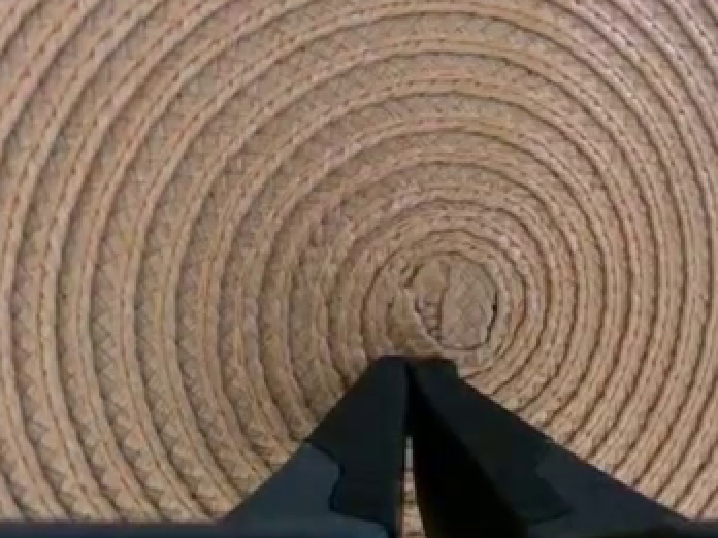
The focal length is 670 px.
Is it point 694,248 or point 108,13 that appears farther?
point 694,248

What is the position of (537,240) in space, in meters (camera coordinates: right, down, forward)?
(0.031, -0.005, 0.118)

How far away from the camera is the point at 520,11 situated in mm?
111

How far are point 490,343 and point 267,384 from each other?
40 millimetres

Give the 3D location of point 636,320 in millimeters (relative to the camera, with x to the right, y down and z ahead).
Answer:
(51, 10, 124)

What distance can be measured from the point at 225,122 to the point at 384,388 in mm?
49

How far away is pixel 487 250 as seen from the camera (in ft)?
0.39

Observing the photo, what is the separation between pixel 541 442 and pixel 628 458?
60mm

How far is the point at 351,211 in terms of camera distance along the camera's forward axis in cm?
11.2

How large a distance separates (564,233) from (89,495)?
0.302 feet

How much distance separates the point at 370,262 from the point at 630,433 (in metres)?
0.06

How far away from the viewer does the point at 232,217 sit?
0.355ft

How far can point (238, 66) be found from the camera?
0.343ft

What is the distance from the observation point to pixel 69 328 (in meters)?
0.10

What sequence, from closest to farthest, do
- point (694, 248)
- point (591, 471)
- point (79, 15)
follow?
point (591, 471) < point (79, 15) < point (694, 248)

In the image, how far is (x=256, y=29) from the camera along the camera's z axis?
0.10m

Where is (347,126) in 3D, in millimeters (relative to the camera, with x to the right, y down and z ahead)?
(-2, -23, 110)

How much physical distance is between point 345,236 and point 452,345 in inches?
1.07

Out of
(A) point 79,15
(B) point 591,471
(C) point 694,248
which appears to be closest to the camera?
(B) point 591,471

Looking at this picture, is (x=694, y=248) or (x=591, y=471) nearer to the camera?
(x=591, y=471)

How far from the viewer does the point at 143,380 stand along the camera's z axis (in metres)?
0.11

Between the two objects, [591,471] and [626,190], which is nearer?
[591,471]

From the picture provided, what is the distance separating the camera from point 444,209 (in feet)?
0.38
